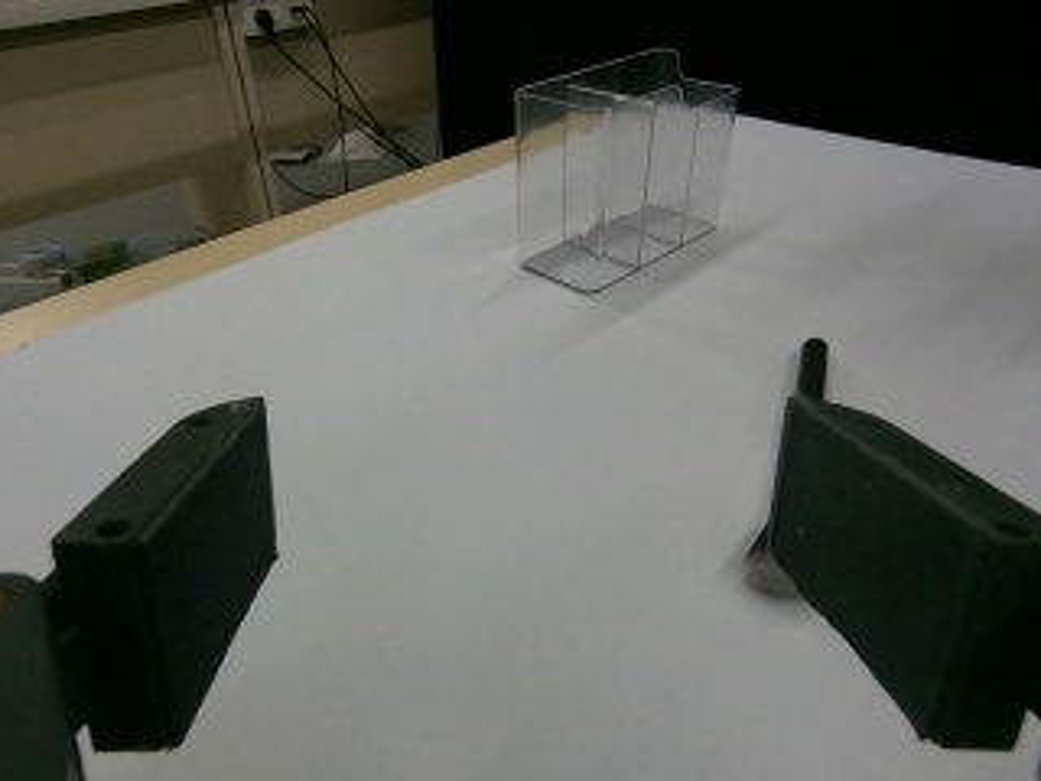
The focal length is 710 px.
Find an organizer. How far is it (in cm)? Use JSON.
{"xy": [622, 125], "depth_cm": 36.7}
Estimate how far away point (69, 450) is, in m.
0.315
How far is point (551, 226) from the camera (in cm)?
41.1
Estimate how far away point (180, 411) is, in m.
0.335
